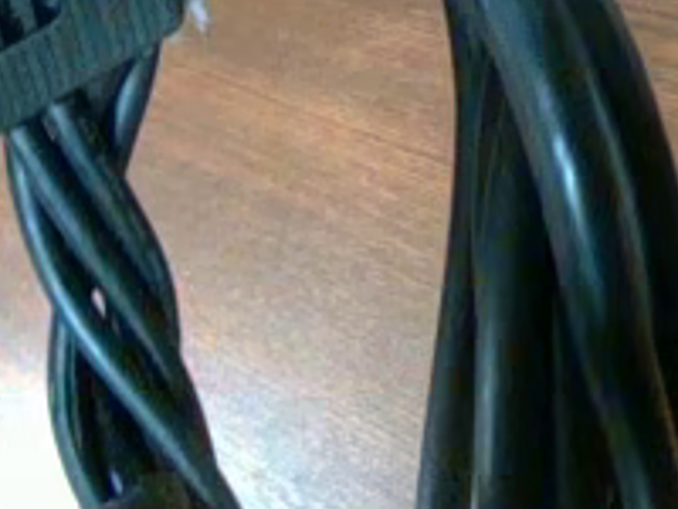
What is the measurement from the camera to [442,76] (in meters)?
0.451

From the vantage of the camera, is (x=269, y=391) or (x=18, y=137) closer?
(x=18, y=137)

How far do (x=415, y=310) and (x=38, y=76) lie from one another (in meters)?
0.273

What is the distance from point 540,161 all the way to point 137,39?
0.078m

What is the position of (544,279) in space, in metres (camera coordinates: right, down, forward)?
(0.018, 0.002, 0.098)

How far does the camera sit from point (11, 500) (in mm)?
518

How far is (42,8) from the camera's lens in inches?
6.01

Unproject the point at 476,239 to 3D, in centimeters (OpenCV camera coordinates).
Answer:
(1.3, -0.1, 10.1)

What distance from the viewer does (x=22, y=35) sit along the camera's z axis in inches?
6.04

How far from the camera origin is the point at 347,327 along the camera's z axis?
0.433m

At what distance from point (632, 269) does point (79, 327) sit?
10.5cm

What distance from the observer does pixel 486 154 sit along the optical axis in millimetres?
99

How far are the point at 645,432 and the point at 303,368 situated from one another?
0.349 meters

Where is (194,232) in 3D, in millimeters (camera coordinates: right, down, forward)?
(-62, -11, 511)

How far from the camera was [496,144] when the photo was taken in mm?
98

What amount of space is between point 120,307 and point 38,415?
371 millimetres

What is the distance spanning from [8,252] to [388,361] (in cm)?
26.0

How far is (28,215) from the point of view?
0.570 feet

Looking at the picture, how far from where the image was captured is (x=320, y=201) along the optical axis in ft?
1.534
